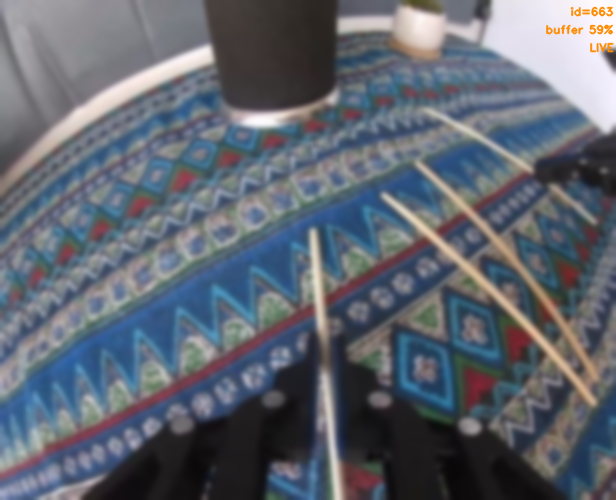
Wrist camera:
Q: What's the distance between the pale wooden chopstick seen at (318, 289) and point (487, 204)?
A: 5.3 inches
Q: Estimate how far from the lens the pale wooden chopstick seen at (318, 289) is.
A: 5.5 inches
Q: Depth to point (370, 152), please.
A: 7.8 inches
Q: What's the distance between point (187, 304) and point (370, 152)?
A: 6.1 inches
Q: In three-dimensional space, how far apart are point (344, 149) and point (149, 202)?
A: 5.7 inches
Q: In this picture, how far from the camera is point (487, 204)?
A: 6.8 inches
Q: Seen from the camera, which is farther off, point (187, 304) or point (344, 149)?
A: point (344, 149)
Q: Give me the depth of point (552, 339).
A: 4.7 inches
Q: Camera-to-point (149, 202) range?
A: 7.3 inches
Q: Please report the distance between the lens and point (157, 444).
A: 2.1 inches
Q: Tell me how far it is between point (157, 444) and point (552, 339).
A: 7.5 inches
